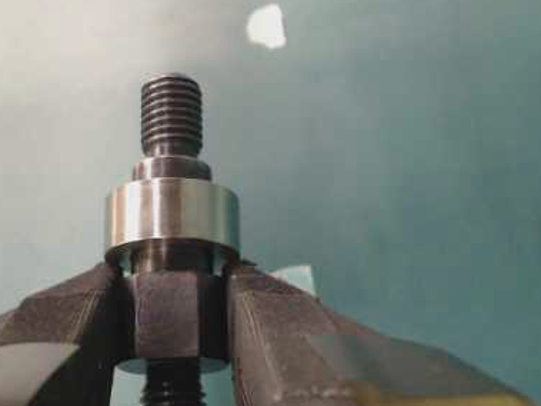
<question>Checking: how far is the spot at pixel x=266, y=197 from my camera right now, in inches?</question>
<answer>9.6in.</answer>
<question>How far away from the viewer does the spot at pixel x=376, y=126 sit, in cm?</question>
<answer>25.1cm.</answer>
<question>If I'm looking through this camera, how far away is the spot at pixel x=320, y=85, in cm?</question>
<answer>25.7cm.</answer>
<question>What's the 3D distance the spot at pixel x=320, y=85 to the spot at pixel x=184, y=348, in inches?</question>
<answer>5.2in.</answer>
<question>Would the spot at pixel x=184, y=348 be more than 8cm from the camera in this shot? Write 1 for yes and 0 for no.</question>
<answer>1</answer>
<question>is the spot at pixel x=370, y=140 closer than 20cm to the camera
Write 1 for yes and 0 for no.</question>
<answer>0</answer>
